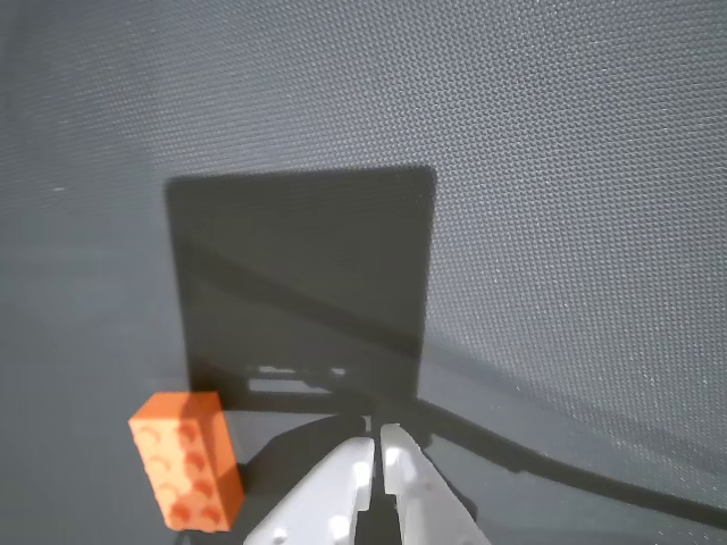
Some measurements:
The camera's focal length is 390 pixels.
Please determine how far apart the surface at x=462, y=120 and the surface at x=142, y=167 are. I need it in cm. 6.8 centimetres
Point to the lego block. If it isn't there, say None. x=186, y=459
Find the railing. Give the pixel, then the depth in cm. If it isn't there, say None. None
